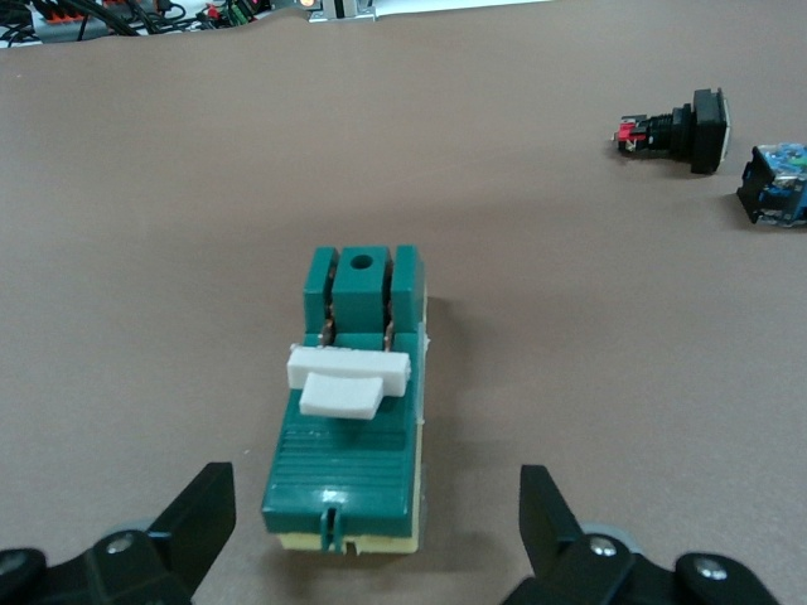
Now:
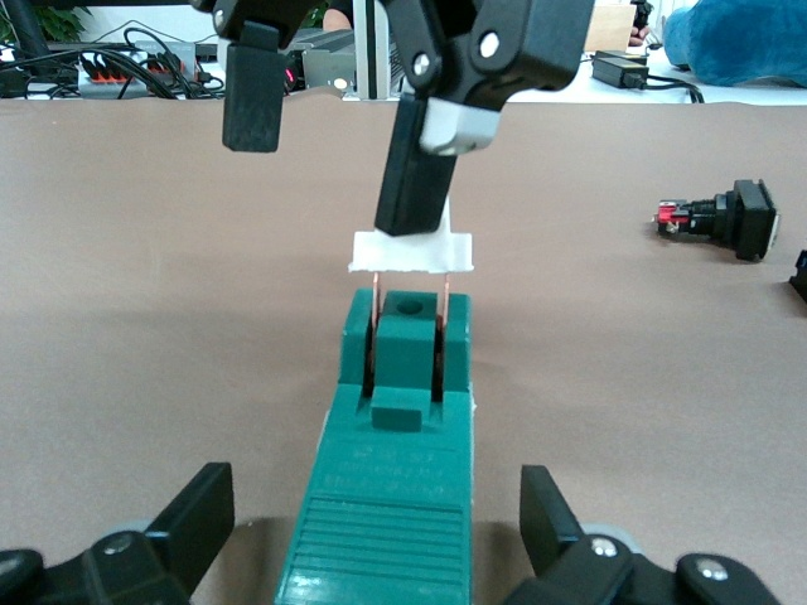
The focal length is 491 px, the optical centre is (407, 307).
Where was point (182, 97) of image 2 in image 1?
[143, 32]
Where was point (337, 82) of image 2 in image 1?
[303, 1]
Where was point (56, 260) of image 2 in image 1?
[50, 230]
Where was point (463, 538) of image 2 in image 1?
[405, 452]
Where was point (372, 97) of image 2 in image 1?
[340, 16]
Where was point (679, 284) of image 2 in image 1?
[631, 204]
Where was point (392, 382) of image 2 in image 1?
[350, 329]
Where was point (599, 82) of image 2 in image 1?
out of view
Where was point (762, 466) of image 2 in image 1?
[675, 372]
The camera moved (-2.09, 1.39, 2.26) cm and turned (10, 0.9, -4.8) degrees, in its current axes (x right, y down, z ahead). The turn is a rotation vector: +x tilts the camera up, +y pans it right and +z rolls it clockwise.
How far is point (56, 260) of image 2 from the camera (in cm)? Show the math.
Match in image 1: (50, 230)
Lens distortion: small
With the camera's turn undone = (50, 230) rotated by (-10, -0.9, 4.8) degrees = (48, 286)
Parallax in y = 286 - 260 = 26 px
Pixels from centre = 286 - 307 = -21 px
Depth = (focal length * move down - pixels from centre * move ahead) / parallax = (491 * 1.39 - (-21) * 2.26) / 26 = (682.49 - (-47.46)) / 26 = 729.95 / 26 = 28.1 cm
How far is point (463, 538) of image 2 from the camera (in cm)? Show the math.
Match in image 1: (405, 452)
Lens distortion: small
With the camera's turn undone = (405, 452) rotated by (-10, -0.9, 4.8) degrees = (380, 550)
Parallax in x = 380 - 463 = -83 px
Pixels from centre = 380 - 407 = -27 px
Depth = (focal length * move right - pixels from centre * move ahead) / parallax = (491 * (-2.09) - (-27) * 2.26) / (-83) = (-1026.19 - (-61.02)) / (-83) = -965.17 / (-83) = 11.6 cm
